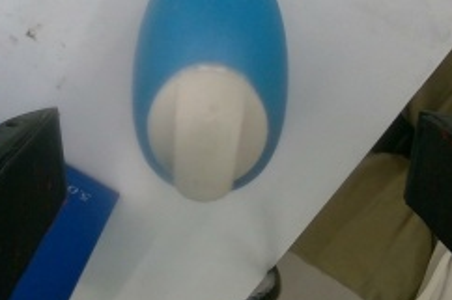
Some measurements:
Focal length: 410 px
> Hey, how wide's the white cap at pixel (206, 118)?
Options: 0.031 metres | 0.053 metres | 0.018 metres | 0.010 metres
0.031 metres
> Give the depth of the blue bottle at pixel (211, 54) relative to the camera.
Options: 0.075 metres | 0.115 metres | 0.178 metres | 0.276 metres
0.115 metres
